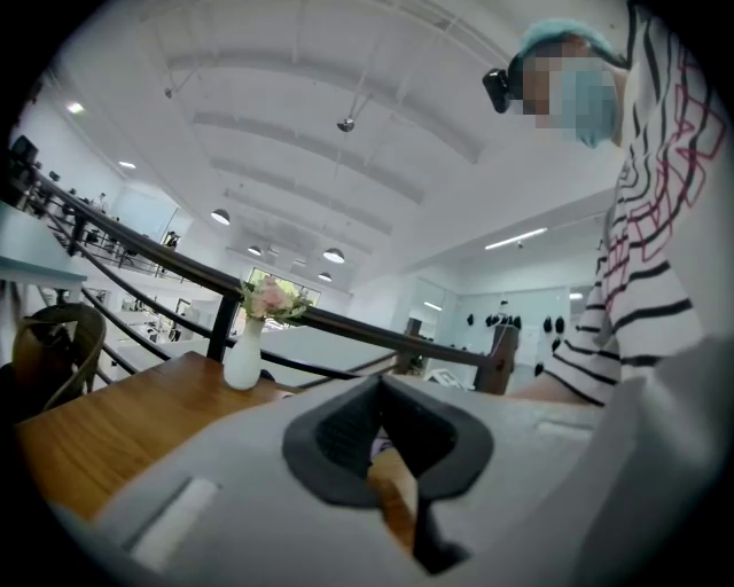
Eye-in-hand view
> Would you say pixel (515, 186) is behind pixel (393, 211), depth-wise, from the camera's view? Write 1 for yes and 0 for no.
0
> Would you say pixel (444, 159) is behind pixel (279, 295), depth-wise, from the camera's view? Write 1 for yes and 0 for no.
1
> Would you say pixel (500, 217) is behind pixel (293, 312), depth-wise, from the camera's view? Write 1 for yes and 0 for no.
1
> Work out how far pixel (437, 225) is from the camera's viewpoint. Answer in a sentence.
Pixel (437, 225) is at a depth of 297cm.
